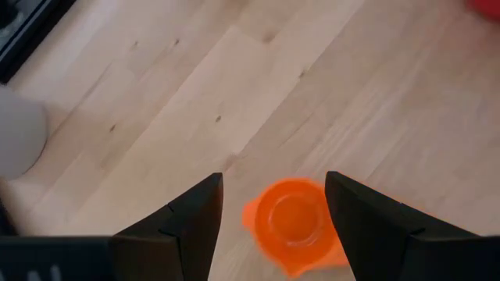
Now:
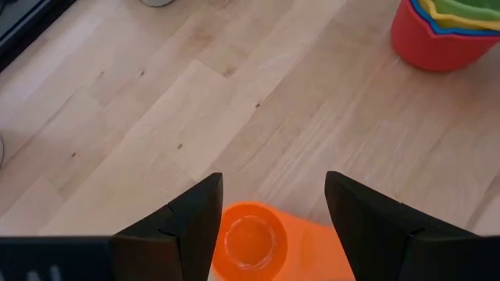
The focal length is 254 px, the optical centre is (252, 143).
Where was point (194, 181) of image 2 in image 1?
[235, 155]
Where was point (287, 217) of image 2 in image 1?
hidden
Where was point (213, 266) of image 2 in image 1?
[259, 244]
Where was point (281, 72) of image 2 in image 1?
[328, 36]
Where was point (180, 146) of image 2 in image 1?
[218, 119]
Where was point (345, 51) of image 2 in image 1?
[405, 9]
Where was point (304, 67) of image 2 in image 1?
[354, 29]
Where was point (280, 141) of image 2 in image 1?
[327, 113]
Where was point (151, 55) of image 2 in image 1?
[184, 22]
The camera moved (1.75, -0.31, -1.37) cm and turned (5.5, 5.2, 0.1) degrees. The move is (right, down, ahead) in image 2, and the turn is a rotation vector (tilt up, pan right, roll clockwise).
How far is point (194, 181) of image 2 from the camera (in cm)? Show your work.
Same point in image 1: (235, 155)
Lens distortion: small
Corrected for the turn = (235, 155) rotated by (-5.5, -5.2, -0.1) degrees = (211, 180)
Disparity in x = 211 - 194 = 17 px
Pixels from centre = 211 - 252 = -41 px
Depth = (focal length × move right - pixels from centre × move ahead) / disparity = (254 × 1.75 - (-41) × (-1.37)) / 17 = (444.5 - 56.17) / 17 = 388.33 / 17 = 22.8 cm
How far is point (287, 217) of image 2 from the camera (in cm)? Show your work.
Same point in image 1: hidden, so can't triangulate
Estimated depth ≈ 18.3 cm
